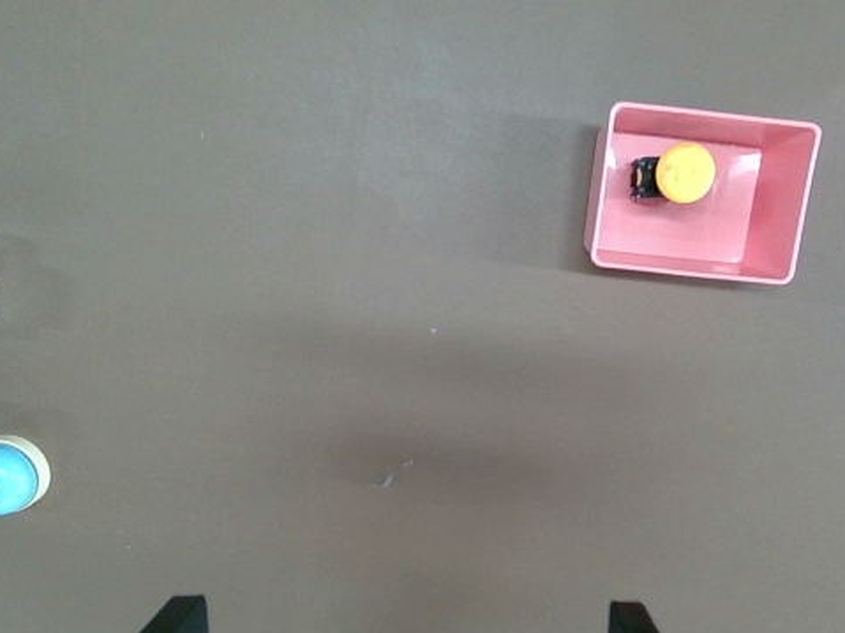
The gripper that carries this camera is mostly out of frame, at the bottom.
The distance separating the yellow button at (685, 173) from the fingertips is 38 cm.
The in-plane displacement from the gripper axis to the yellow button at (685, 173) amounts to 16 cm right and 15 cm up.
